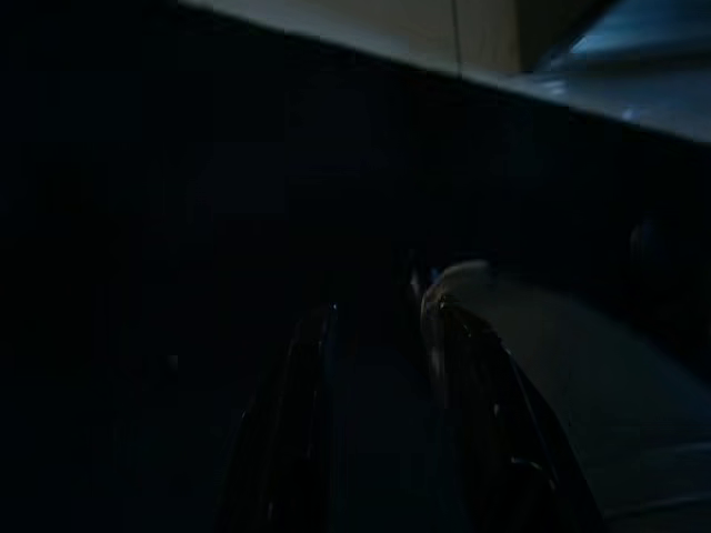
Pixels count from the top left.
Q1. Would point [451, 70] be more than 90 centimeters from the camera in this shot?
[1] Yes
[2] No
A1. 2

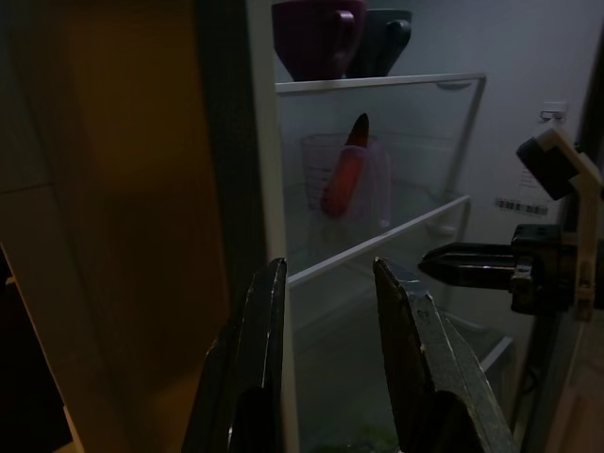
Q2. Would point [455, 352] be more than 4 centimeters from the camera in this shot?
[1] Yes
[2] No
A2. 1

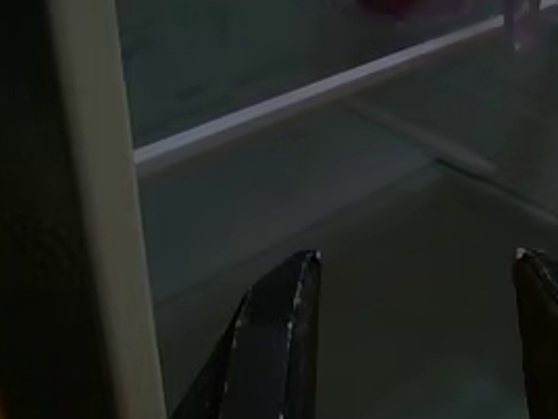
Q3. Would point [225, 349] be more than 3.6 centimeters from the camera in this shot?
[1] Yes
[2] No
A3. 1

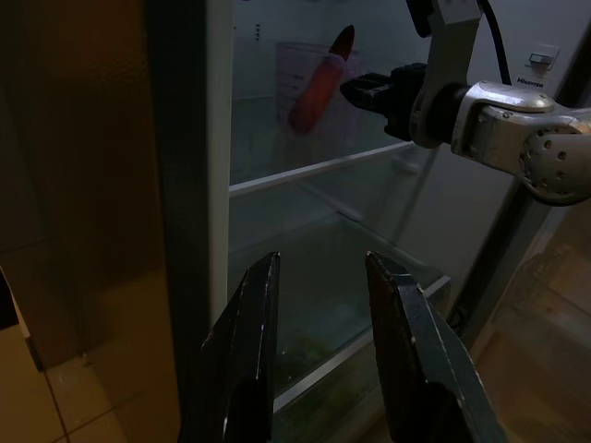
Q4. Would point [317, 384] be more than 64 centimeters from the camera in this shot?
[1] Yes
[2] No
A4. 2

